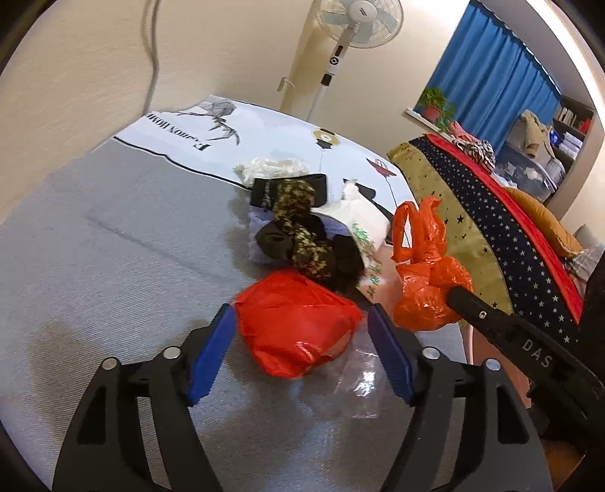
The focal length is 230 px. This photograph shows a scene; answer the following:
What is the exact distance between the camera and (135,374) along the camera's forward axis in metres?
0.059

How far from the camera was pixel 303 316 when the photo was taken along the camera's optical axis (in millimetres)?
121

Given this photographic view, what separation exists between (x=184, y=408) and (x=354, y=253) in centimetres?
13.9

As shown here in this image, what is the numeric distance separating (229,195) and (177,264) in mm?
102

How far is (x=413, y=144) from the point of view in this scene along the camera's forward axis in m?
0.963

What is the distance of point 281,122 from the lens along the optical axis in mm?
439

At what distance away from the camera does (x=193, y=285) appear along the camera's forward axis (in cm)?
14.8

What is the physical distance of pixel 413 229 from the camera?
0.539ft

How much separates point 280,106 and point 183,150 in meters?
1.293

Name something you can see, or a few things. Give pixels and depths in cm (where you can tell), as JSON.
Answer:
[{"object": "white printed bag", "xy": [362, 226], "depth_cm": 18.4}, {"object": "grey mattress", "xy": [94, 265]}, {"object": "red plastic bag", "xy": [298, 325], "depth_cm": 11.7}]

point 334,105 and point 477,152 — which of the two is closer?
point 477,152

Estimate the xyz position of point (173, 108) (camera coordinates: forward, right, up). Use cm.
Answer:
(32.5, -23.7, 25.5)

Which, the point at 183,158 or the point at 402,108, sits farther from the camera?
the point at 402,108

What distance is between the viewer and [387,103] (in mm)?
1221

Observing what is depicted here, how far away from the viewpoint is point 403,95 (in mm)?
1166

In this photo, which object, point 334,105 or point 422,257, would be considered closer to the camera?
point 422,257

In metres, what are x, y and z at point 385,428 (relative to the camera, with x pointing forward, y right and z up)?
(0.117, 0.057, -0.125)

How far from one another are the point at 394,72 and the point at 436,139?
66.9 centimetres
